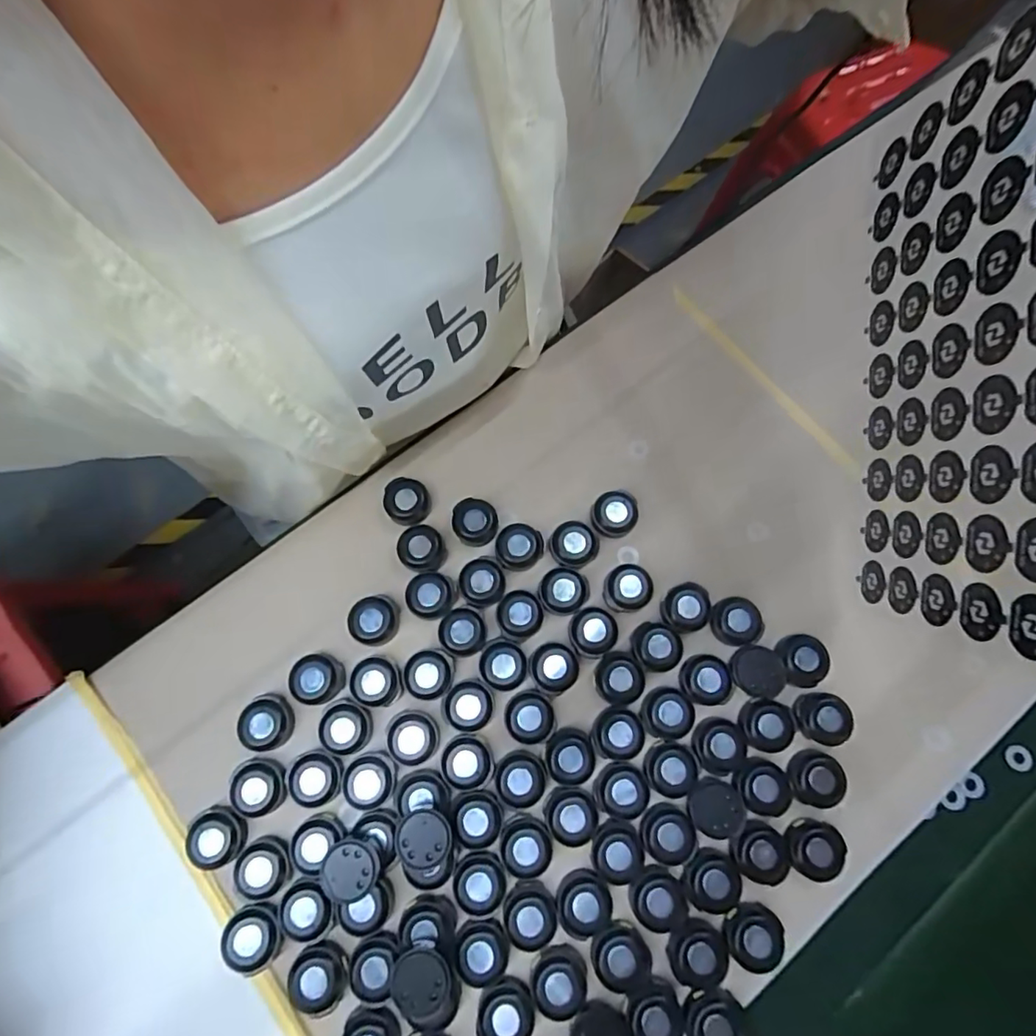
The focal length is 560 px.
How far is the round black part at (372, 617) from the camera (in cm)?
34.0
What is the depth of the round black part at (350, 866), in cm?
29.8
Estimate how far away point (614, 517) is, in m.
0.355
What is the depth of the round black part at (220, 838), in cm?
30.7
